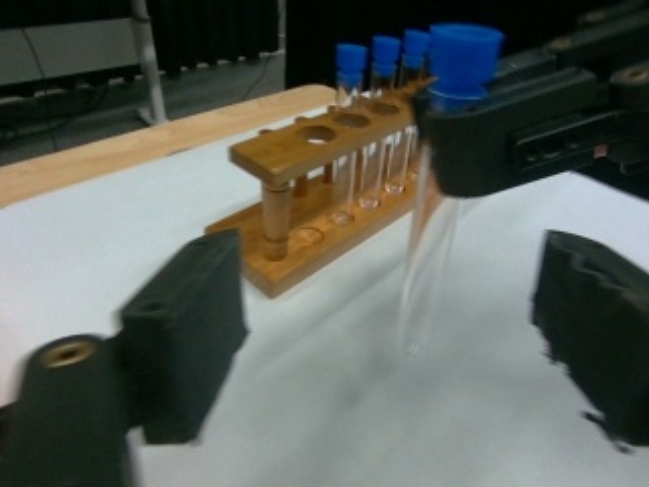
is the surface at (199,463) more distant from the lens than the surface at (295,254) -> No
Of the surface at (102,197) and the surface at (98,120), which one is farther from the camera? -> The surface at (98,120)
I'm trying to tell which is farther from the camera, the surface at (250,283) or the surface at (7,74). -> The surface at (7,74)
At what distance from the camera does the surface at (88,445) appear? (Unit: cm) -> 5.0 centimetres
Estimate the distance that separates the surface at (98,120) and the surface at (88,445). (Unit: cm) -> 200.9 centimetres
